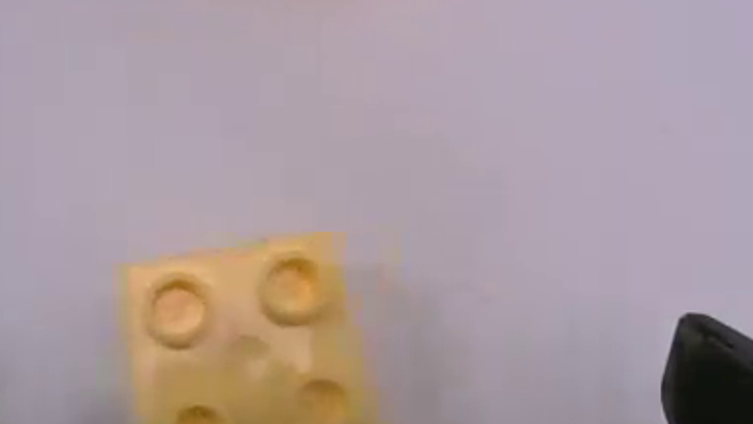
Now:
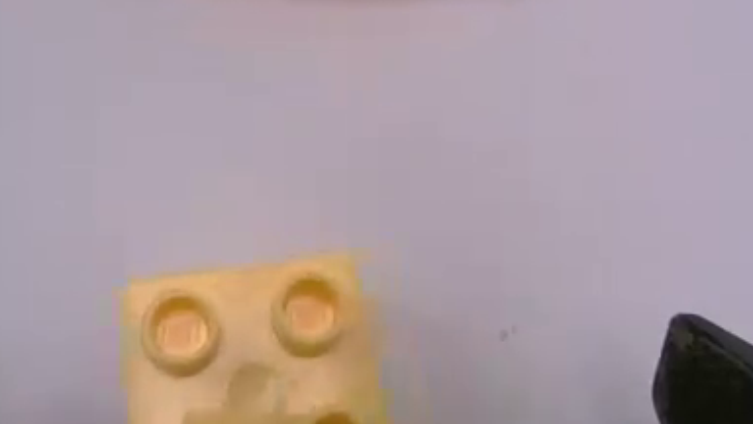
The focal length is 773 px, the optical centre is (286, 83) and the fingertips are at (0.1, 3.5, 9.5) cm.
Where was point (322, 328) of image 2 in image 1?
[304, 302]
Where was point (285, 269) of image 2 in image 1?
[269, 250]
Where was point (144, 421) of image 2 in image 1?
[147, 391]
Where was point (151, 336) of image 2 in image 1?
[152, 315]
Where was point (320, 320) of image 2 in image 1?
[302, 295]
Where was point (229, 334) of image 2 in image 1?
[221, 311]
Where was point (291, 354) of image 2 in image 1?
[277, 326]
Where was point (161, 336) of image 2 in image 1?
[160, 315]
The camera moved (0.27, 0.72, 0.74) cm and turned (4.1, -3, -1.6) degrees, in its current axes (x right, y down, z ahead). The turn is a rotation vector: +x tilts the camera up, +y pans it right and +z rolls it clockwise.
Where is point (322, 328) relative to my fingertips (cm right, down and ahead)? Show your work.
In image 1: (304, 302)
Lens distortion: small
Corrected for the turn = (304, 302) rotated by (-4.1, 3, 1.6) degrees = (338, 365)
Disparity in y = 365 - 328 = 37 px
Pixels from centre = 365 - 83 = 282 px
Depth = (focal length × move down - pixels from centre × move ahead) / disparity = (773 × 0.72 - 282 × 0.74) / 37 = (556.56 - 208.68) / 37 = 347.88 / 37 = 9.4 cm
Right of the camera = (x - centre x) × depth / focal length = (322 - 286) × 9.4 / 773 = 0.4 cm
Down from the camera = (y - centre y) × depth / focal length = (328 - 83) × 9.4 / 773 = 3.0 cm
From the fingertips = (right, down, depth) - fingertips = (0.4, 3.0, 9.4) - (0.1, 3.5, 9.5) = (0.3, -0.5, -0.1) cm
Between the fingers? yes
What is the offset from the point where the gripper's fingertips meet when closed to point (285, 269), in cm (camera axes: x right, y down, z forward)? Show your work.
In image 1: (269, 250)
Lens distortion: small
Corrected for the turn = (269, 250) rotated by (-4.1, 3, 1.6) degrees = (304, 309)
Disparity in y = 309 - 269 = 40 px
Pixels from centre = 309 - 83 = 226 px
Depth = (focal length × move down - pixels from centre × move ahead) / disparity = (773 × 0.72 - 226 × 0.74) / 40 = (556.56 - 167.24) / 40 = 389.32 / 40 = 9.7 cm
Right of the camera = (x - centre x) × depth / focal length = (285 - 286) × 9.7 / 773 = 0.0 cm
Down from the camera = (y - centre y) × depth / focal length = (269 - 83) × 9.7 / 773 = 2.3 cm
From the fingertips = (right, down, depth) - fingertips = (0.0, 2.3, 9.7) - (0.1, 3.5, 9.5) = (-0.1, -1.2, 0.2) cm
Between the fingers? maybe
